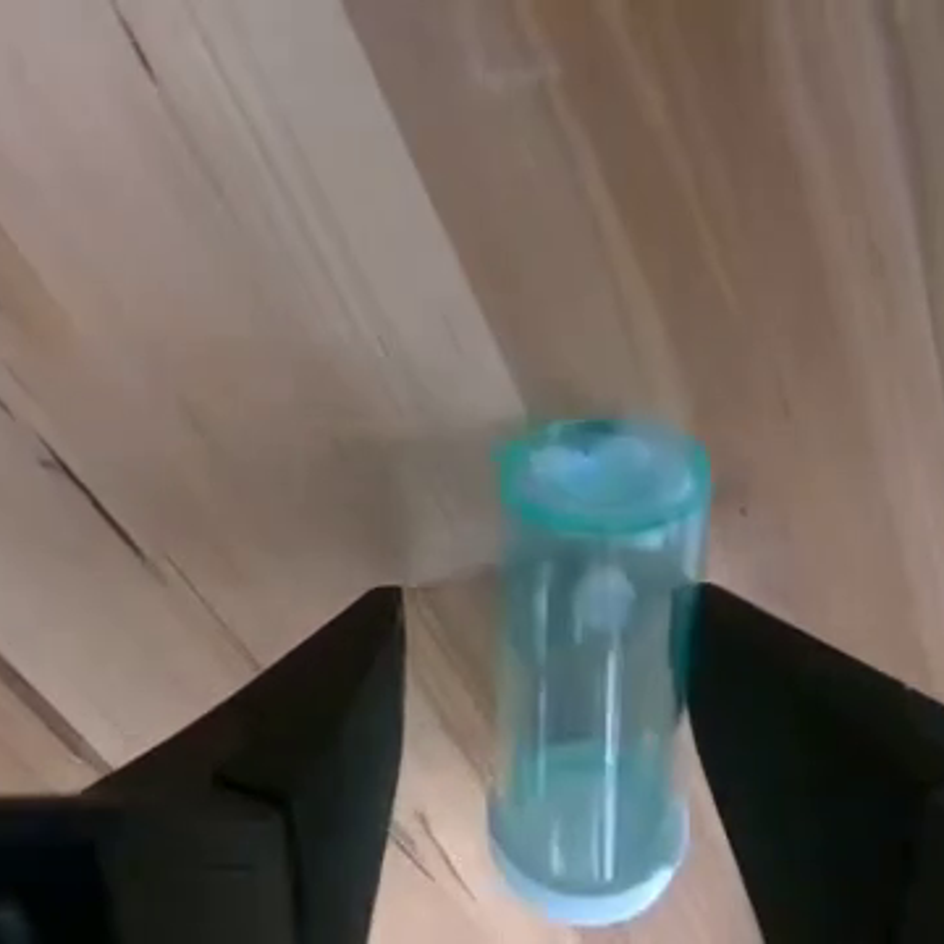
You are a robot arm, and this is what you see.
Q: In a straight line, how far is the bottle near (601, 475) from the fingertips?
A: around 0.9 in
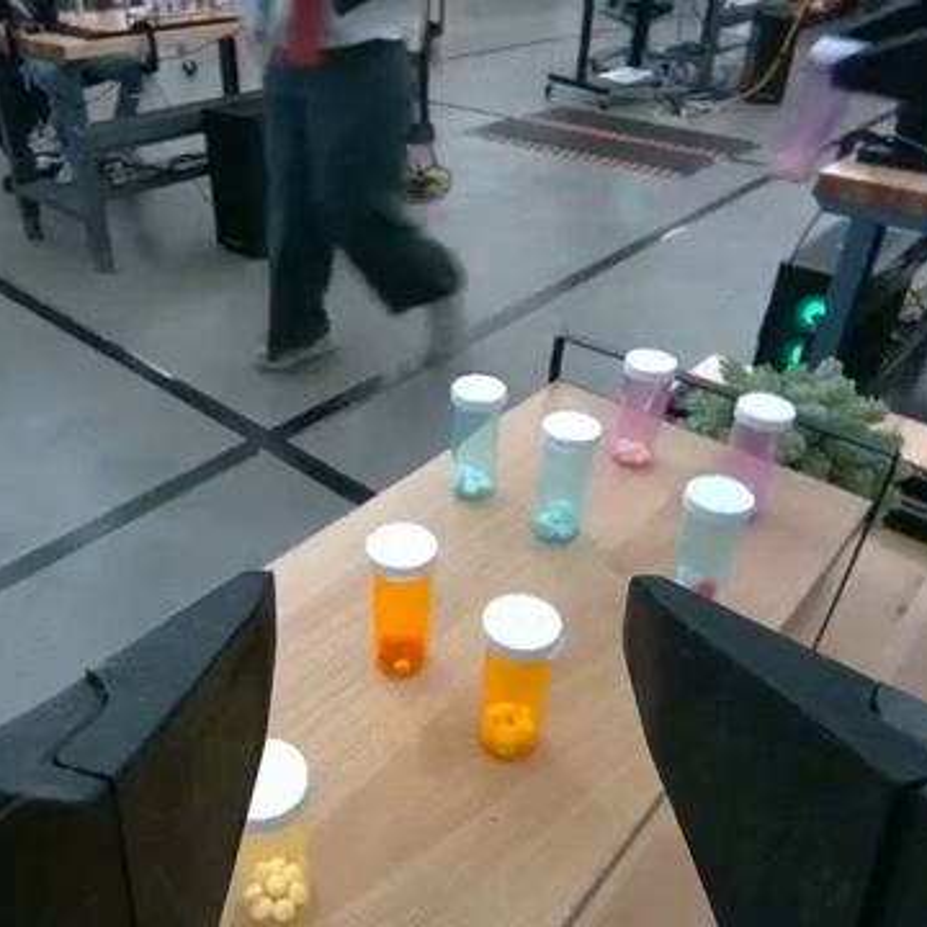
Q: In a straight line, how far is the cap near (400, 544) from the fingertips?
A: around 8.0 in
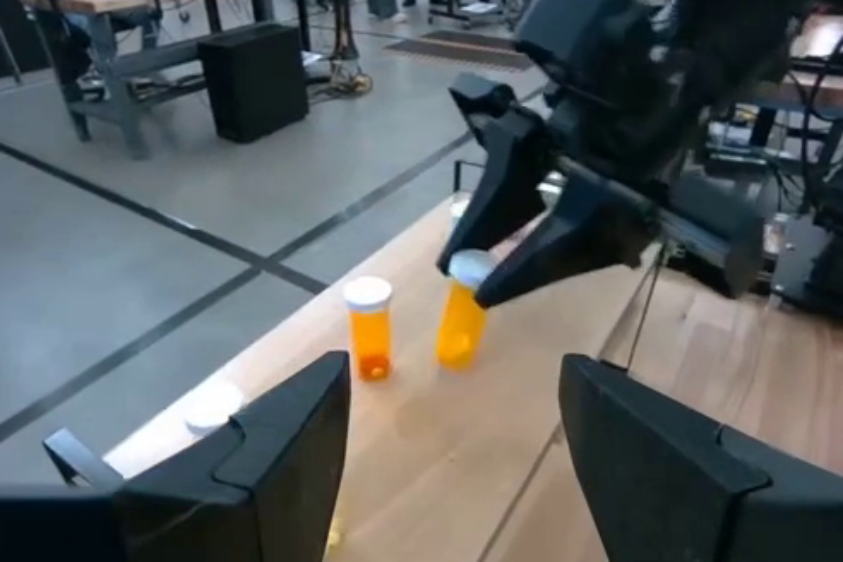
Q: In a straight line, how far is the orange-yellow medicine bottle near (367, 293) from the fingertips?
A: around 8.0 in
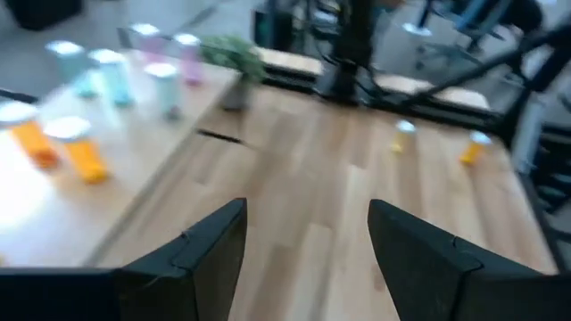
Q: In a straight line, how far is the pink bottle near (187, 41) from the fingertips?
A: around 13.7 in
